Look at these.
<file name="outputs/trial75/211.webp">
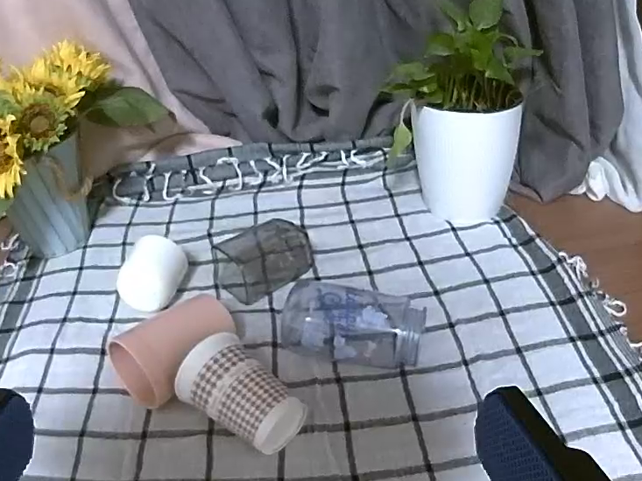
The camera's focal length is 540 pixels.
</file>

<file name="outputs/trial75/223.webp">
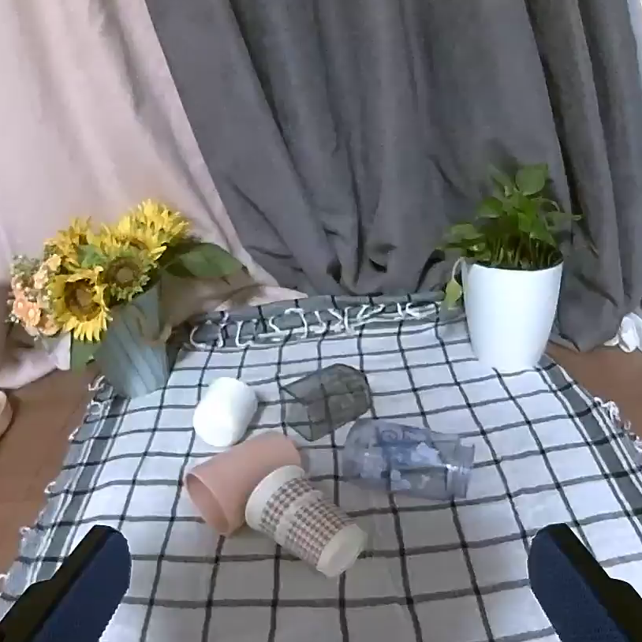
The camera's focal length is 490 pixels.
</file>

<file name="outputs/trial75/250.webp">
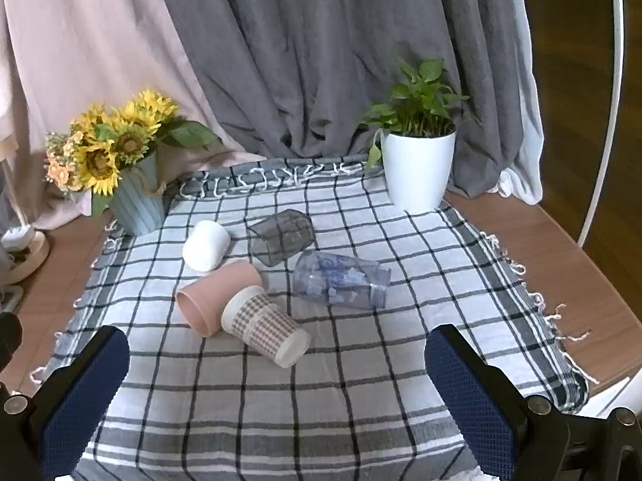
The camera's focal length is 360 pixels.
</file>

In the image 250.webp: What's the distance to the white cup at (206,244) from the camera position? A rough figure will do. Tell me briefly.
Maybe 56 cm.
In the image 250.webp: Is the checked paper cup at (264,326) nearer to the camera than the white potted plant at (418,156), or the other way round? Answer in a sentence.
The checked paper cup sits closer.
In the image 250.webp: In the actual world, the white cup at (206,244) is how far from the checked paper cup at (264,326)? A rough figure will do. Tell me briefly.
Around 21 cm, point to point.
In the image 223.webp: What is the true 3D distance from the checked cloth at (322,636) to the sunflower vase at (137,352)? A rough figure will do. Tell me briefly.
48 cm or so.
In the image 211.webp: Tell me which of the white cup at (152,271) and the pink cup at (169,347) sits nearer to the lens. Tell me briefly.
Closer: the pink cup
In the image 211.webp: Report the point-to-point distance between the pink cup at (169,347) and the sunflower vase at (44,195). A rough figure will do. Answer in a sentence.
My estimate is 32 cm.
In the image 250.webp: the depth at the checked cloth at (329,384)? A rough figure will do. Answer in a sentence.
It's 38 cm away.
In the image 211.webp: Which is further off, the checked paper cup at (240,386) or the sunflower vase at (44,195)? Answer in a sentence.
The sunflower vase is the farther one.
